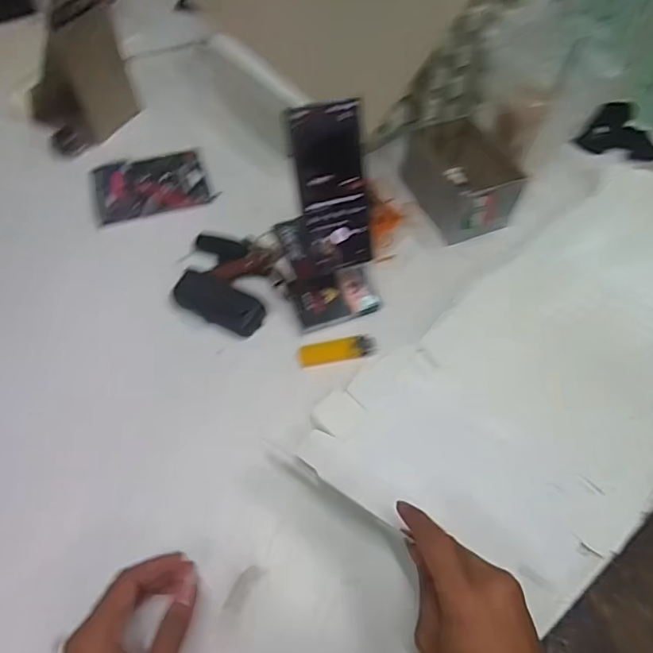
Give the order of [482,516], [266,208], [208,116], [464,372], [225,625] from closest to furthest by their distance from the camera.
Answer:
[225,625], [482,516], [464,372], [266,208], [208,116]

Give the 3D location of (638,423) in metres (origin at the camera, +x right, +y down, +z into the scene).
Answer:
(0.317, 0.099, 0.484)

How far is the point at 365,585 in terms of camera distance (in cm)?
40.8

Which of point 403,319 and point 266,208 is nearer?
point 403,319

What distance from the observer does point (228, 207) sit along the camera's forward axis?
2.103 feet

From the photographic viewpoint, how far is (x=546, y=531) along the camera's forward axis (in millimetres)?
420

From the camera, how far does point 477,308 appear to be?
1.804ft

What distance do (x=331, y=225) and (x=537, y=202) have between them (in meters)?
0.33

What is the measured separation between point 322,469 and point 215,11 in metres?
0.73

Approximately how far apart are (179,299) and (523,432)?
0.39 metres

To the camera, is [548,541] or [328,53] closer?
[548,541]

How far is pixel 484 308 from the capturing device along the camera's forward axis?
0.55m

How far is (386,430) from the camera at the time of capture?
46.4 cm

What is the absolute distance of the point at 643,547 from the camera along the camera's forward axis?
1.03 m

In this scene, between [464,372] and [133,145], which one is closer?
[464,372]

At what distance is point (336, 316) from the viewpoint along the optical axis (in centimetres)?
53.6

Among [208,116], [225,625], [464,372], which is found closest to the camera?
[225,625]

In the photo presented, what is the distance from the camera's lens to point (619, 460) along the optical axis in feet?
1.51

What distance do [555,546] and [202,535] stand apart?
12.17 inches

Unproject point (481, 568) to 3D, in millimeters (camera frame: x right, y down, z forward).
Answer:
(106, 166, 326)

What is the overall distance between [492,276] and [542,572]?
0.32m

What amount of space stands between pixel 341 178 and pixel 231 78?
1.466 ft

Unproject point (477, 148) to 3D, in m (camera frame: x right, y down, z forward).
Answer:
(0.208, -0.245, 0.657)
